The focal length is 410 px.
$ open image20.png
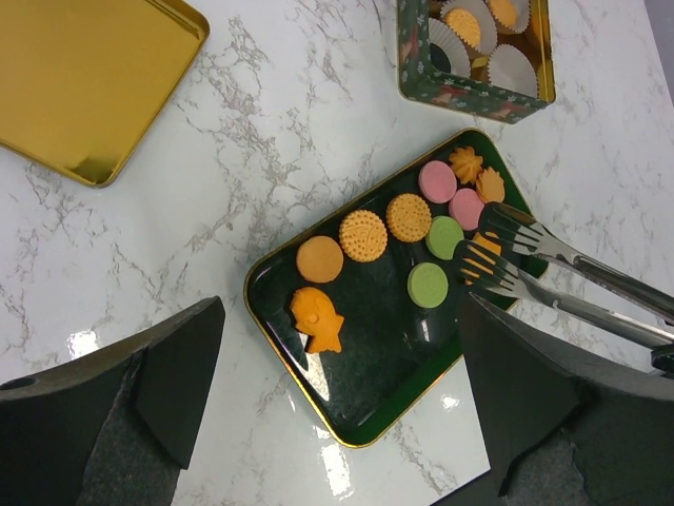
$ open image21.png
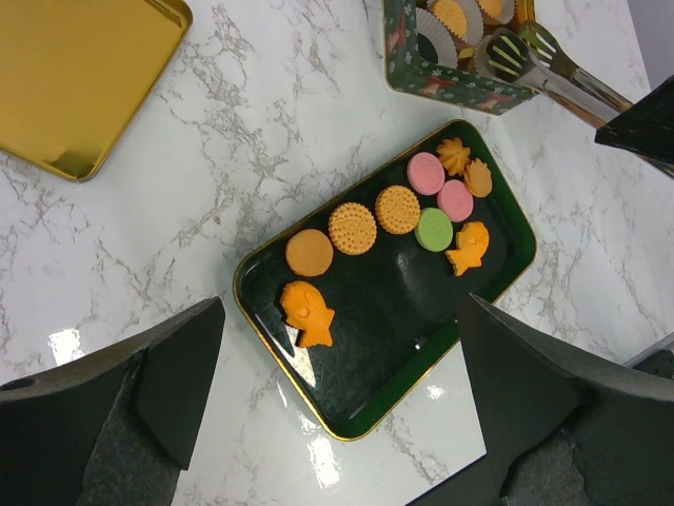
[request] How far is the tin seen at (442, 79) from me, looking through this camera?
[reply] 41.0 cm.
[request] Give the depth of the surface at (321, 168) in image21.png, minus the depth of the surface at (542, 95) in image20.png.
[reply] -8.0 cm.
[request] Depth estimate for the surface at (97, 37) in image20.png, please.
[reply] 31.8 cm.
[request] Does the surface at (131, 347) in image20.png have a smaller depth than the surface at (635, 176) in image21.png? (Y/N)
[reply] Y.
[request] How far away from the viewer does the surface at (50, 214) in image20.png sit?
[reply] 29.4 cm.
